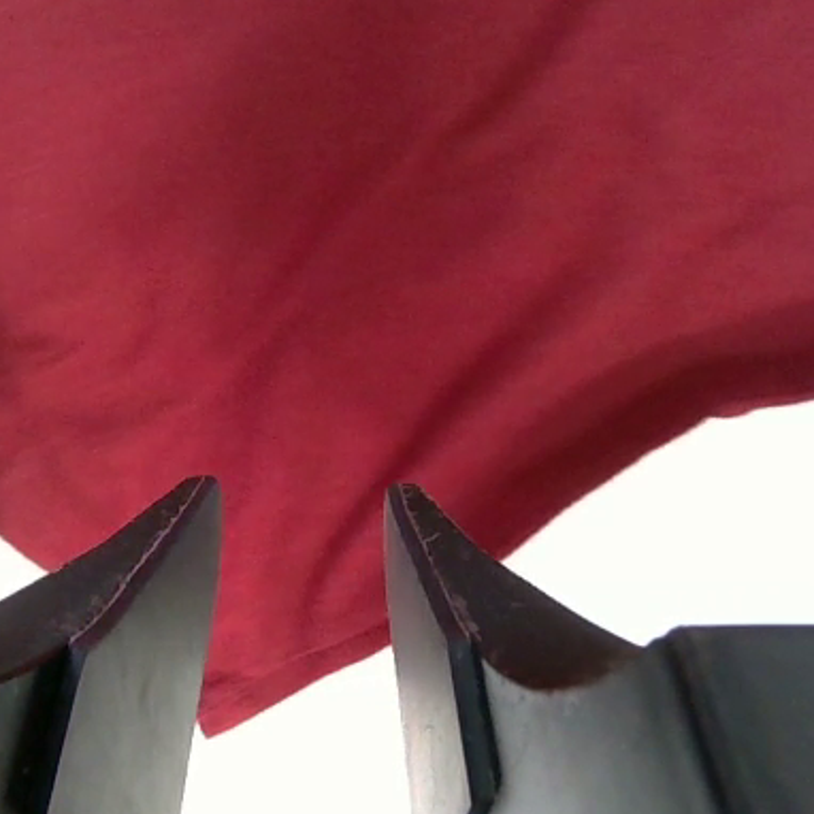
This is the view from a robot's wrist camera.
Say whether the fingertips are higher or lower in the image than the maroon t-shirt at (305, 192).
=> Lower
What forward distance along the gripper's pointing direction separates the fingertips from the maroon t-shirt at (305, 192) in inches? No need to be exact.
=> Around 3 inches
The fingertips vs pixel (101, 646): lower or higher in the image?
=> Higher
